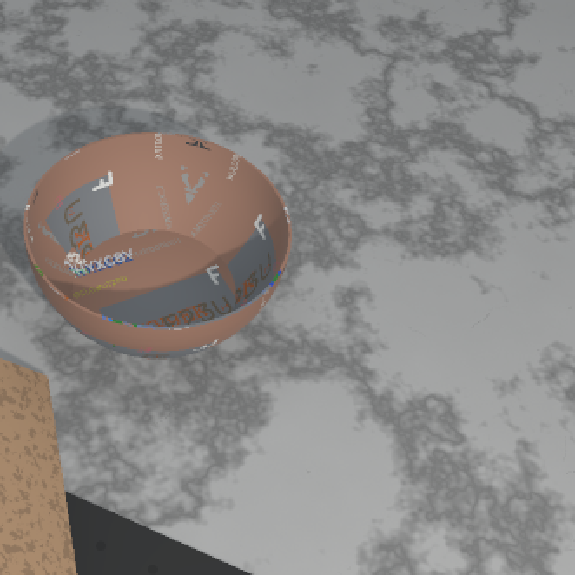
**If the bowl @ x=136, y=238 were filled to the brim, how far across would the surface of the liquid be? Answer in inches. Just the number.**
4

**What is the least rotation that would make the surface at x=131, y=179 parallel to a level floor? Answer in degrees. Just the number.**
66

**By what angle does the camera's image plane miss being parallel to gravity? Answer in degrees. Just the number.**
49

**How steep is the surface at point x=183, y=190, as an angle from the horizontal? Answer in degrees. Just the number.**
63

